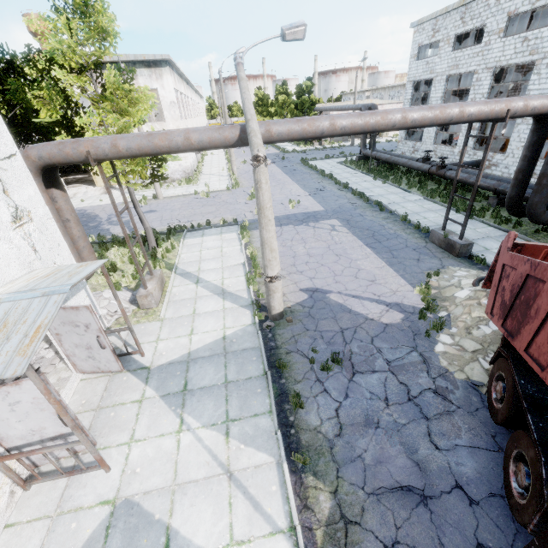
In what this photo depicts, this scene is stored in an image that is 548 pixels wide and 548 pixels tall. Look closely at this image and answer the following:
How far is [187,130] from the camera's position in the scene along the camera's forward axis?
741 centimetres

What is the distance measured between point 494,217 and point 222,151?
1722 inches

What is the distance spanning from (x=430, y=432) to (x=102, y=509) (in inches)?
242

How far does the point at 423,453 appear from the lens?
5.11 metres

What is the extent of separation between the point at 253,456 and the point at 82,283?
670 centimetres

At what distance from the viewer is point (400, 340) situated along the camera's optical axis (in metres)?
7.48

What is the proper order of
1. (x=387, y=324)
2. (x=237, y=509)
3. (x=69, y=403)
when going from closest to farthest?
1. (x=237, y=509)
2. (x=69, y=403)
3. (x=387, y=324)

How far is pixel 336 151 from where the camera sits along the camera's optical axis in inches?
1464

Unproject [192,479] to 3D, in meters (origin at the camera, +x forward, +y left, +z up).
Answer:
(5.02, 1.50, -3.78)

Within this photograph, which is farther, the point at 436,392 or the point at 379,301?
the point at 379,301

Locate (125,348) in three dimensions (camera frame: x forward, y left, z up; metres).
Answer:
(8.05, 4.37, -2.20)

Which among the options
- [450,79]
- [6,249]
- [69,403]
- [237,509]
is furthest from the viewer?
[450,79]

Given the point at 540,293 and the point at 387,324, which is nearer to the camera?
the point at 540,293

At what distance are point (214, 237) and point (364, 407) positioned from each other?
1131 centimetres

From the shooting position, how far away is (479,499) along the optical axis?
444 cm

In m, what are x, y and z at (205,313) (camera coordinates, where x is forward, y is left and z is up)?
(9.18, 2.28, -1.33)

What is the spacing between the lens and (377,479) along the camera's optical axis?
4.79 metres

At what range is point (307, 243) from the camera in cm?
1323

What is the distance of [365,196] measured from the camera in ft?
58.5

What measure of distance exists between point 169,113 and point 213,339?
25031 millimetres

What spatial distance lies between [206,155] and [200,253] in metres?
36.8

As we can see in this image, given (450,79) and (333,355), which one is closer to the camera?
(333,355)

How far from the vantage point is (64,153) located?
705 centimetres
